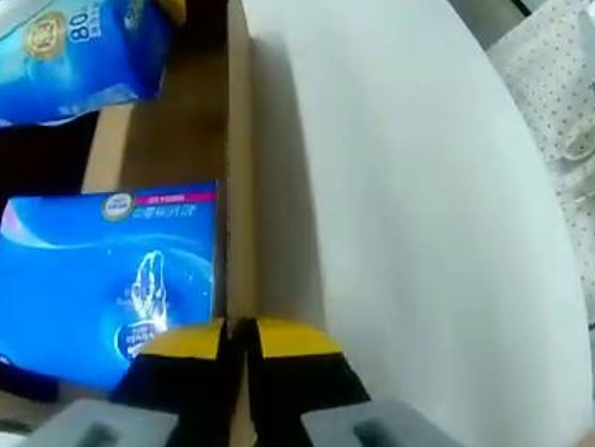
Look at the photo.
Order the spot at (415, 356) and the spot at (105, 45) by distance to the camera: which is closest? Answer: The spot at (105, 45) is closer.
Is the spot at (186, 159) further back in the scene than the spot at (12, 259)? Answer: yes
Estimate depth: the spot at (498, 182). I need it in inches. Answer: Looks like 8.2 inches.
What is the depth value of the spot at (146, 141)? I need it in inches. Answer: Somewhere near 9.0 inches.
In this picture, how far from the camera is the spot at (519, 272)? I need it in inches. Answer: Around 7.3 inches.
